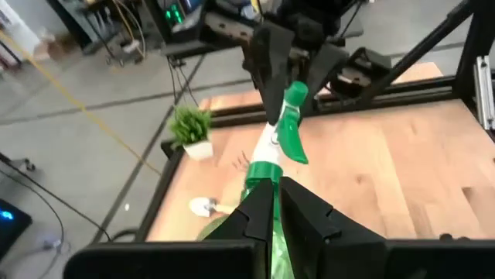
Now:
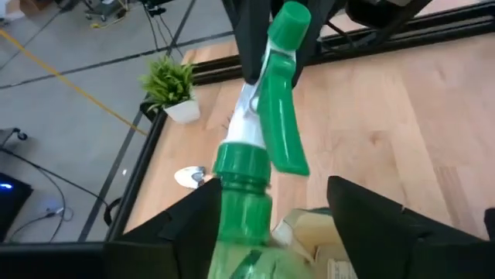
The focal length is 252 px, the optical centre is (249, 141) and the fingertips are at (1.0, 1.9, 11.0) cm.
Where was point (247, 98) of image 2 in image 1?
[269, 134]
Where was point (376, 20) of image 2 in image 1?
[351, 92]
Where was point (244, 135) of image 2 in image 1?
[268, 156]
